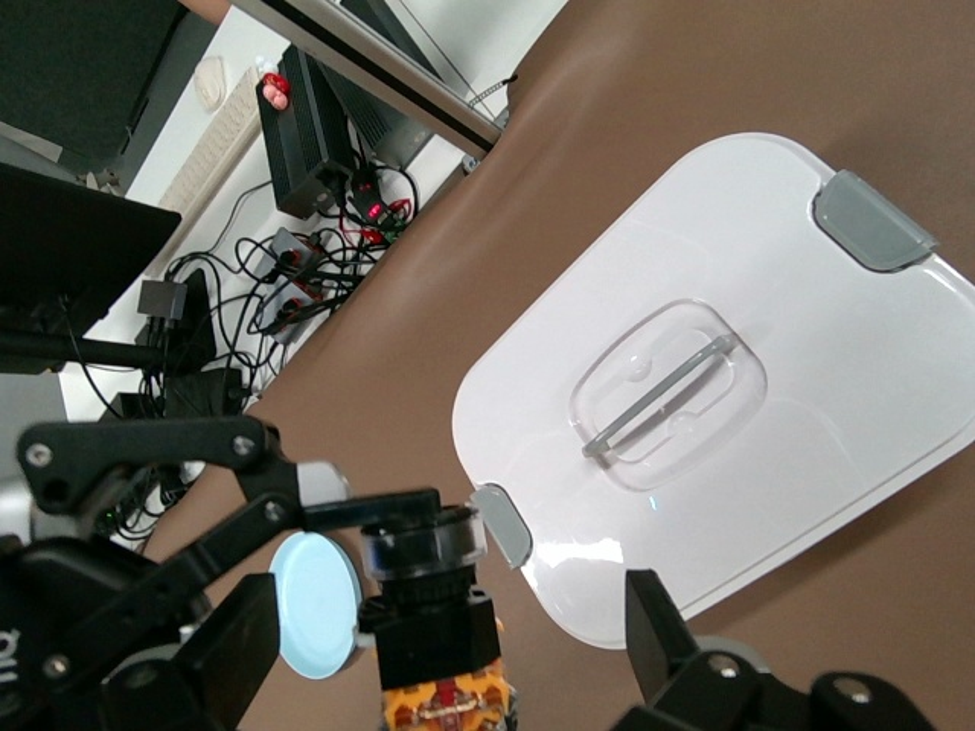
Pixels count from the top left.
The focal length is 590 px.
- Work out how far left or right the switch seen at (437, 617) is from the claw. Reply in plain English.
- Roughly 0.2 centimetres to the left.
